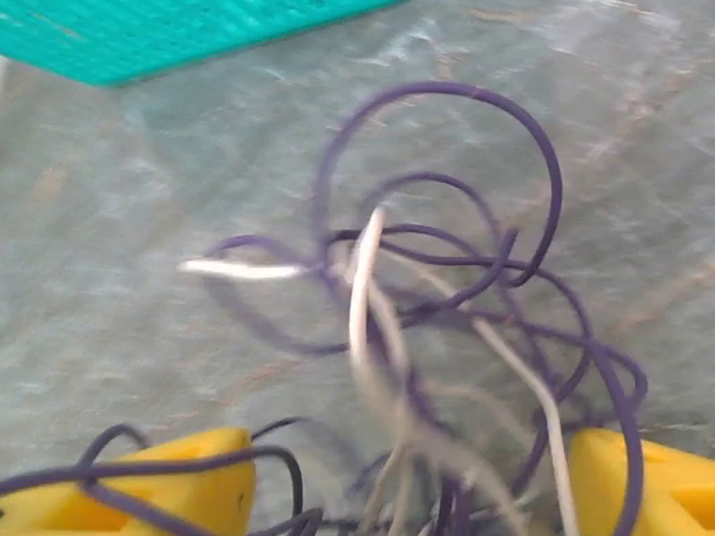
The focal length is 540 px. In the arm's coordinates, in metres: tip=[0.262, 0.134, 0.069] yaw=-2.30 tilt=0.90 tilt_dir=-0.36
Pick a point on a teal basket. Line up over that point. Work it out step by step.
Teal basket: at (96, 4)
Where the gripper would land: (504, 455)
Offset right in the picture ≈ -0.133 m
Offset up in the picture ≈ 0.160 m
Picture right, in the arm's axes = (cos(yaw), sin(yaw)) = (cos(-2.30), sin(-2.30)) = (-0.666, -0.746)
Picture up, in the arm's axes = (-sin(yaw), cos(yaw)) = (0.746, -0.666)
Move = offset right × picture right + offset up × picture up = -0.133 × (-0.666, -0.746) + 0.160 × (0.746, -0.666) = (0.208, -0.007) m
New position = tip + move = (0.262, 0.134) + (0.208, -0.007) = (0.470, 0.127) m
Length of the move = √(0.208² + (-0.007)²) = 0.208 m
Lined up before the move (within 0.02 m)? 0.208 ≥ 0.02, so no
